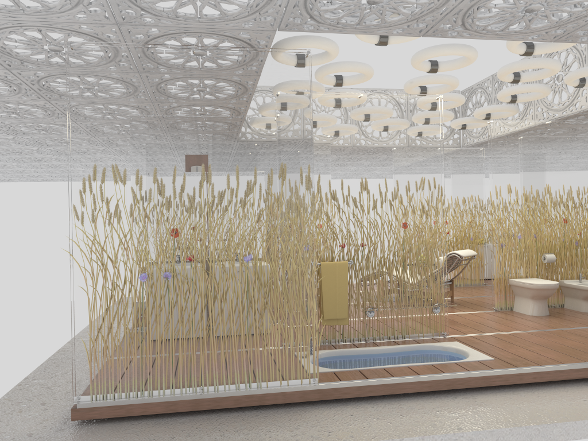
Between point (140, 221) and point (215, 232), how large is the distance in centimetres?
55

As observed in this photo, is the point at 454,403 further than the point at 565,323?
No

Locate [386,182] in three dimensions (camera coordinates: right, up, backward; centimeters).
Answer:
(98, 40, -536)

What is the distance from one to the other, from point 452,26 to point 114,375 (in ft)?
12.2

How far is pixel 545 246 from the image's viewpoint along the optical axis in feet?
23.1

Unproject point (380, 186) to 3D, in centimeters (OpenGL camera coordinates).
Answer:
(91, 36, -535)

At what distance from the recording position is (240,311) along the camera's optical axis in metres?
3.84

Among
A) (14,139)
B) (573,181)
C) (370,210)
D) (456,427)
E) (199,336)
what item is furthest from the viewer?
(14,139)

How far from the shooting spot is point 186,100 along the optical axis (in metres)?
3.79

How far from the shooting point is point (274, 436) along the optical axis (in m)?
3.42

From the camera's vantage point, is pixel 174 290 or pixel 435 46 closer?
pixel 174 290

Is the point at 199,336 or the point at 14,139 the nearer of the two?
the point at 199,336

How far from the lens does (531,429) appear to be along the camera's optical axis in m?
3.50

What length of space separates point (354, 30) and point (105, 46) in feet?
6.23

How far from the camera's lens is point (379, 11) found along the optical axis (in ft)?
13.7

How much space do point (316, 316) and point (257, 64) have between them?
199 cm

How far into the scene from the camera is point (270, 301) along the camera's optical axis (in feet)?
12.7

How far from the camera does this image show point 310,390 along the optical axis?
395cm

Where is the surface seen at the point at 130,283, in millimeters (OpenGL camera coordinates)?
(-1195, -462, -3711)

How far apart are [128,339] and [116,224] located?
0.84 m

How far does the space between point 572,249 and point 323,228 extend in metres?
4.06

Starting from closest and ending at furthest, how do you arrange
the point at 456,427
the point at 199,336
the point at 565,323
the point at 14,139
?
the point at 456,427 → the point at 199,336 → the point at 565,323 → the point at 14,139

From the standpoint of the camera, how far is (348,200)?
5.29m
